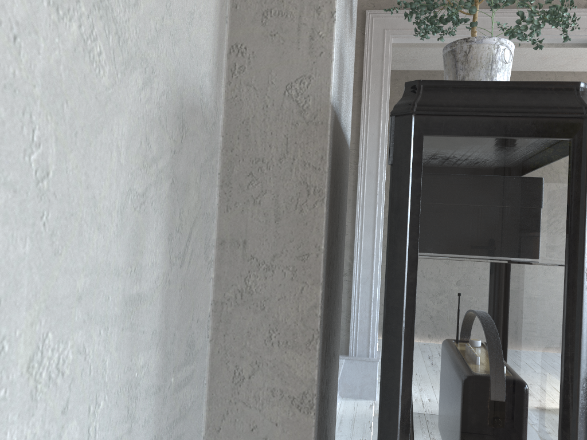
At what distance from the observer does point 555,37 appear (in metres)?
3.77

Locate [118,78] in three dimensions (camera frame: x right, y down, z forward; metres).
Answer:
(-0.22, -0.16, 0.56)

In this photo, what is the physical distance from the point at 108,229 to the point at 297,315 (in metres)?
0.41

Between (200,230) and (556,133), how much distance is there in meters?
0.58

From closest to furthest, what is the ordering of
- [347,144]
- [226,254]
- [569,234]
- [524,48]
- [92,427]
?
[92,427]
[569,234]
[226,254]
[347,144]
[524,48]

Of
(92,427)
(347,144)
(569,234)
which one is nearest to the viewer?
(92,427)

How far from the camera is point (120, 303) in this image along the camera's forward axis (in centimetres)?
59

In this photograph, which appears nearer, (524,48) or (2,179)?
(2,179)

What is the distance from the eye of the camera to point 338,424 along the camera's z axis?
10.7 ft

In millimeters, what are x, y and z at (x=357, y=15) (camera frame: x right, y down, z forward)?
(328, -1598, 3971)

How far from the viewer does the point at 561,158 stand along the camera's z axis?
2.52 feet

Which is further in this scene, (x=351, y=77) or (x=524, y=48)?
(x=524, y=48)

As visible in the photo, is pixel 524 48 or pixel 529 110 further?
pixel 524 48

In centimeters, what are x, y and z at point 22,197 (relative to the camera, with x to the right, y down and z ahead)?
(-24, -2, 42)

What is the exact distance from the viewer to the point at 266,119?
90 cm

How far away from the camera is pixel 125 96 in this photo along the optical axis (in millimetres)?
580

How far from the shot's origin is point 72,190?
491mm

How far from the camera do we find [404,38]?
391cm

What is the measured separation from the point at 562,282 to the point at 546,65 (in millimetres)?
5873

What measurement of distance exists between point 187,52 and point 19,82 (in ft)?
1.20

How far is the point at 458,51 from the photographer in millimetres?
1003

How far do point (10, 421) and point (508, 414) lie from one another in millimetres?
656

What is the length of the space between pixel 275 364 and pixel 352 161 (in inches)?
124
